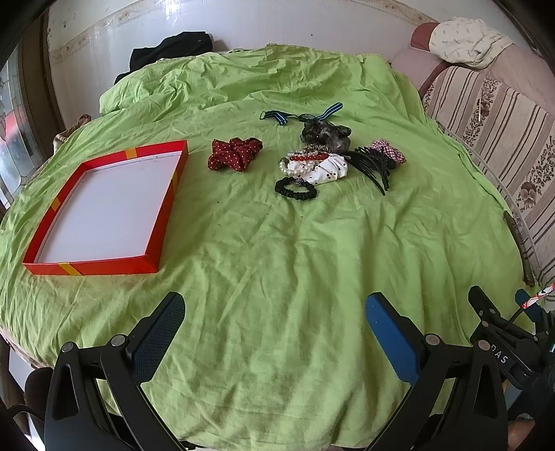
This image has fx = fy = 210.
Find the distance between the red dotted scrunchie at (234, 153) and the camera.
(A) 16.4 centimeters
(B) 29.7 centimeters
B
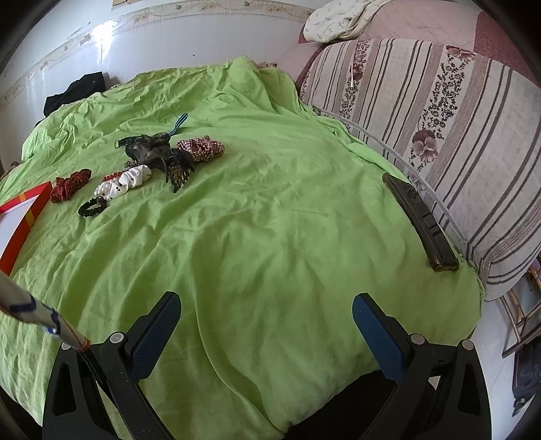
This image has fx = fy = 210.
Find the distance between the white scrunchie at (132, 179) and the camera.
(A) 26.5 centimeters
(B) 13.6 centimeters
A
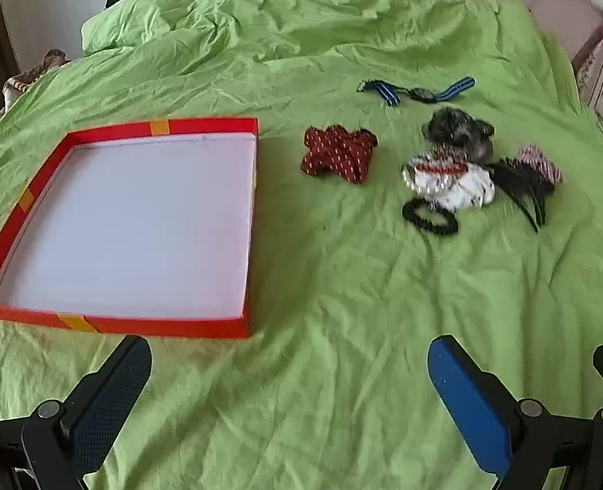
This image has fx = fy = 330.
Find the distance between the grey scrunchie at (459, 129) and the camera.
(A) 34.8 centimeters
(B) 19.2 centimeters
A
